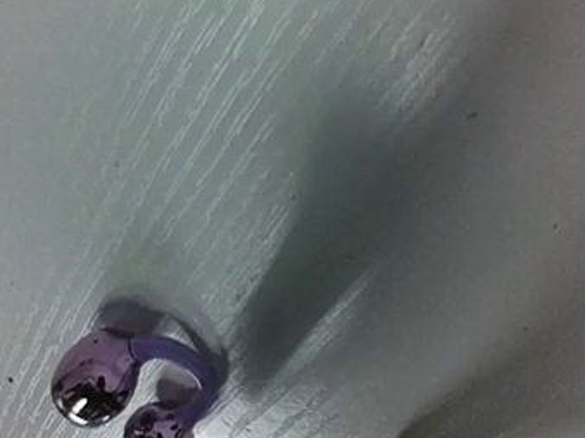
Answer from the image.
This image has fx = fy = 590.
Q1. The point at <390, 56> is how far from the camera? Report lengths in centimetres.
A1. I'd say 6.6 cm.

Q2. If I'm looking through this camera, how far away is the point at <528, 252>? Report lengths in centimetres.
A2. The point at <528, 252> sits about 7.1 cm away.

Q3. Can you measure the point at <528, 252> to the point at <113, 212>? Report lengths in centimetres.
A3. Somewhere around 6.1 cm.

